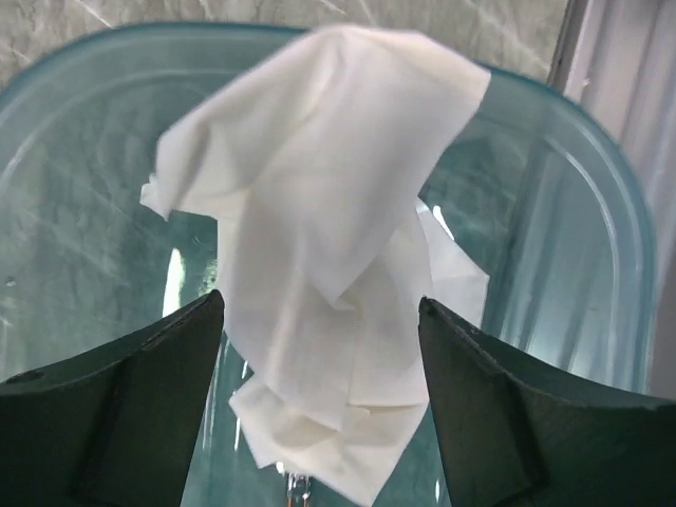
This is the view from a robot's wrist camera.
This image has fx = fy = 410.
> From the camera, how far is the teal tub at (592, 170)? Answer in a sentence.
From where the picture was taken, the teal tub at (592, 170) is about 6.2 inches away.
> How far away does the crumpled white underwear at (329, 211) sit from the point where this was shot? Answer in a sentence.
The picture puts the crumpled white underwear at (329, 211) at a depth of 6.4 inches.
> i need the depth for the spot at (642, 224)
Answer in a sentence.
By my estimate, the spot at (642, 224) is 6.2 inches from the camera.
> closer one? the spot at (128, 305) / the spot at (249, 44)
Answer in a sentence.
Between the spot at (128, 305) and the spot at (249, 44), the lens is nearest to the spot at (249, 44).
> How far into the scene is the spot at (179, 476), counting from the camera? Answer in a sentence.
Looking through the camera, the spot at (179, 476) is about 4.4 inches away.
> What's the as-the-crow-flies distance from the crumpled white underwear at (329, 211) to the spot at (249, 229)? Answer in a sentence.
The crumpled white underwear at (329, 211) and the spot at (249, 229) sit about 1.4 inches from each other.
